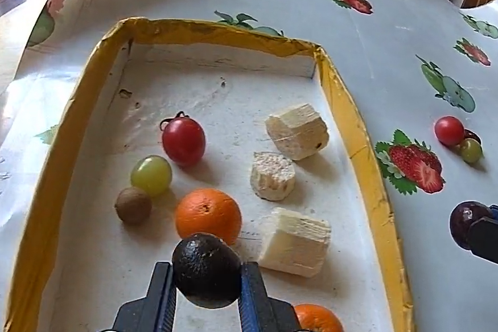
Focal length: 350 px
Operator: If the small brown fruit located at (132, 206) were pushed to the left in the image, would it end up nearer the photo's centre?
[1] yes [2] no
Robot: [2]
Operator: Suppose two copies of the green grape located at (151, 175) slid sideways at the same speed in opposite directions. Which way, right or left, is the one that exits the photo last going?
[1] right [2] left
Robot: [1]
